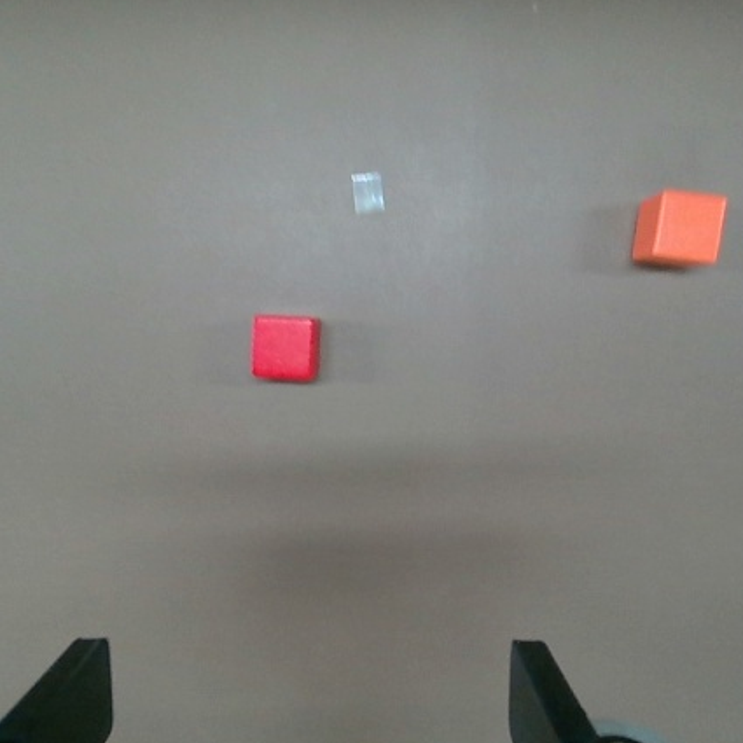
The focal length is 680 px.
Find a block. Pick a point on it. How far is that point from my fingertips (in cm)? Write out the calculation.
Where the fingertips would meet: at (312, 654), depth ≈ 16.4 cm
Block: at (677, 221), depth ≈ 50.5 cm
Ahead = object depth - fingertip depth = 50.5 - 16.4 = 34.1 cm
Right of the fingertips ≈ 25.2 cm
Down from the fingertips ≈ -19.5 cm
Straight-line distance = sqrt(ahead^2 + right^2 + down^2) = sqrt(34.1^2 + 25.2^2 + (-19.5)^2) = 46.7 cm
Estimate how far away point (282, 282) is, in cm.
57.1
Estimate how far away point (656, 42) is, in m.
0.535
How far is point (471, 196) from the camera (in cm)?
55.7
